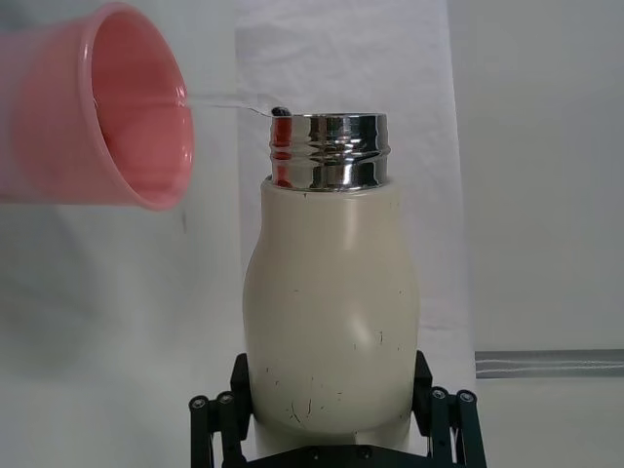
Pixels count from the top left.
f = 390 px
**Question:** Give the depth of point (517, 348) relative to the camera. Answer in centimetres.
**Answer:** Measured from the camera, point (517, 348) is 74.9 cm away.

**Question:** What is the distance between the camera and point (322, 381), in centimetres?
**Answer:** By my estimate, point (322, 381) is 12.7 cm from the camera.

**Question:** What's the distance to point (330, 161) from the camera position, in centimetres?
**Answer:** Point (330, 161) sits 11.6 cm from the camera.

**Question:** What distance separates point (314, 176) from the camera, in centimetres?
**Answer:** From where the picture was taken, point (314, 176) is about 11.7 cm away.

